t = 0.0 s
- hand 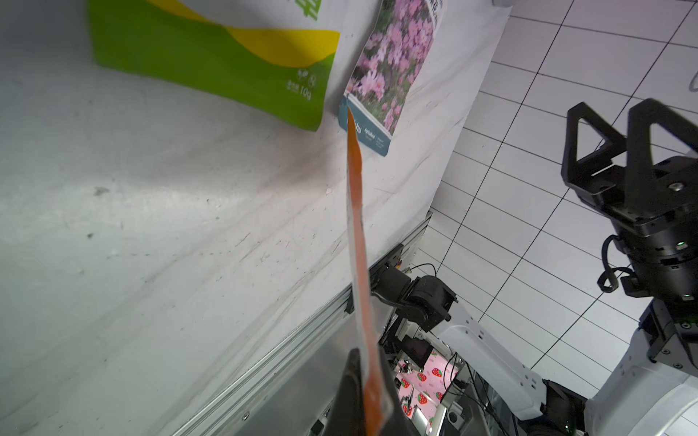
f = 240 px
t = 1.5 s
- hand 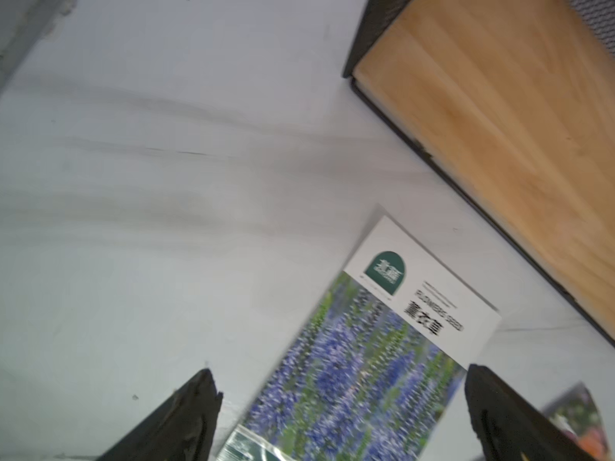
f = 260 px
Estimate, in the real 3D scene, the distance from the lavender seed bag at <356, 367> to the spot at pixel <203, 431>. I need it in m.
Looks like 0.104 meters.
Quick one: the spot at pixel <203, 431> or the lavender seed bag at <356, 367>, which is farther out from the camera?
I'd go with the lavender seed bag at <356, 367>.
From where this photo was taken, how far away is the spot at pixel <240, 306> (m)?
Depth: 0.160 meters.
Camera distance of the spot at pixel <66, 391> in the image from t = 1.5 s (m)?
It's 0.150 meters away.
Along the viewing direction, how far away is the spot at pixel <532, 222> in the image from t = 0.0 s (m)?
About 0.592 meters.
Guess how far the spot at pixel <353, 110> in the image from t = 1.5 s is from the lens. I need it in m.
About 0.169 meters from the camera.
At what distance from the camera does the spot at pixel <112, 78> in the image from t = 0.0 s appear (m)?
Depth: 0.086 meters.
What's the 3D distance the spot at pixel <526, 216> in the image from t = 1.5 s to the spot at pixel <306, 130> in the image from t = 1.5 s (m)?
I get 0.164 meters.
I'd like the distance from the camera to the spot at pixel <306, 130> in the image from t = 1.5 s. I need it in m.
I'd estimate 0.166 meters.
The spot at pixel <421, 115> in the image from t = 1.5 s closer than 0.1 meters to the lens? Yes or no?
No.
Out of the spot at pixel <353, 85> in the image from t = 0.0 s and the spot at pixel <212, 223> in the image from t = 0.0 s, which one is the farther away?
The farther one is the spot at pixel <353, 85> in the image from t = 0.0 s.
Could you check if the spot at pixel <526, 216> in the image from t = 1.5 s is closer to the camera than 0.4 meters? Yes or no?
Yes.
